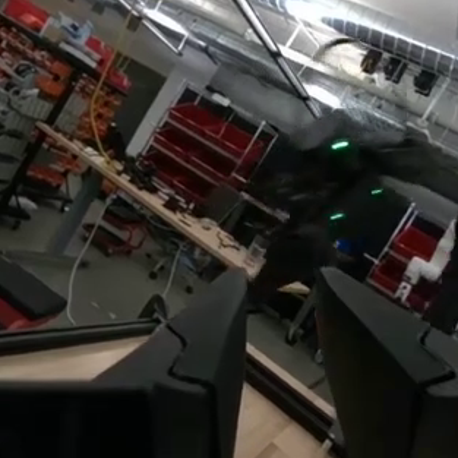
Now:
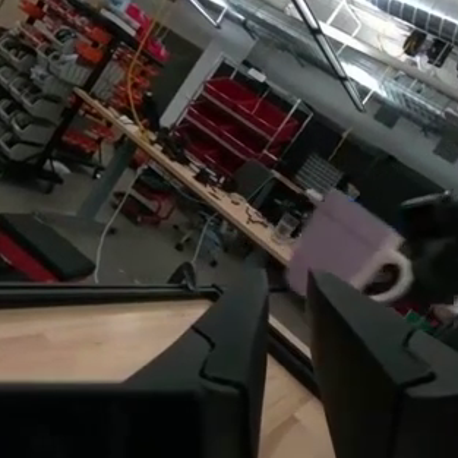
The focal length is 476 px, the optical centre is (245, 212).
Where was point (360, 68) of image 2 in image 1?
[321, 87]
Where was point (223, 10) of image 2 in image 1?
[183, 38]
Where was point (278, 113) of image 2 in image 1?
[244, 135]
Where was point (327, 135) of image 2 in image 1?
[293, 154]
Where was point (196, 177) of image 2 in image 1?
[165, 205]
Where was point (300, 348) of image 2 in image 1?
[278, 374]
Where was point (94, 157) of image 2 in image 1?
[61, 190]
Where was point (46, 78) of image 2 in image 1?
[7, 113]
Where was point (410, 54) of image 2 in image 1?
[368, 72]
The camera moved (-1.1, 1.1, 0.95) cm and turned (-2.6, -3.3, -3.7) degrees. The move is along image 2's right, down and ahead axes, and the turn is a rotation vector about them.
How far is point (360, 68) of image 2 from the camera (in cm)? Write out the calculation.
In image 1: (321, 87)
Lens distortion: small
Without the rotation = (321, 87) rotated by (2.6, 3.3, 3.7) degrees = (359, 68)
Parallax in x = 359 − 360 = -1 px, too small to triangulate
Depth ≈ 482.1 cm
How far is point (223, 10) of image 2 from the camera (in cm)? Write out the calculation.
In image 1: (183, 38)
Lens distortion: small
Without the rotation = (183, 38) rotated by (2.6, 3.3, 3.7) degrees = (222, 11)
Parallax in x = 222 − 223 = -1 px, too small to triangulate
Depth ≈ 519.4 cm
